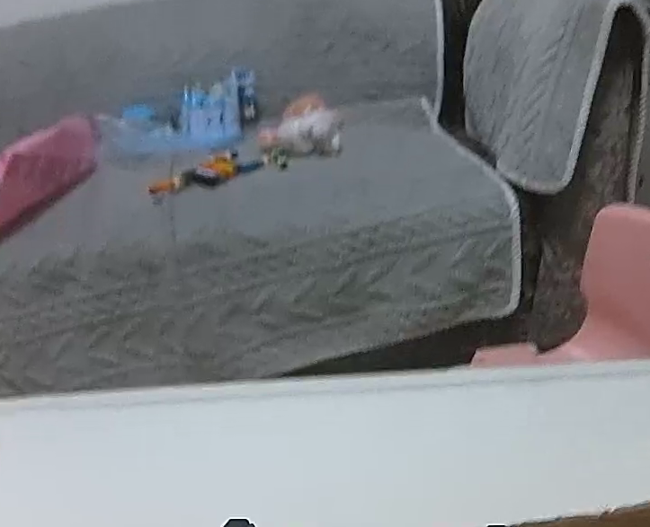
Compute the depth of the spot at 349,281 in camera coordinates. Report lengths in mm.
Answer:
1111 millimetres.
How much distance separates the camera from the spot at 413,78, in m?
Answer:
1.521 metres.
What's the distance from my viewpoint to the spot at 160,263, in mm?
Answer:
1080 millimetres.
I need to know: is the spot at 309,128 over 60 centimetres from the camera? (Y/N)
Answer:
Y.
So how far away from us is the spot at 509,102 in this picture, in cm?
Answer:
112.4 centimetres.
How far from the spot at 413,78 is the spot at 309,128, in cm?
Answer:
37.3 centimetres.
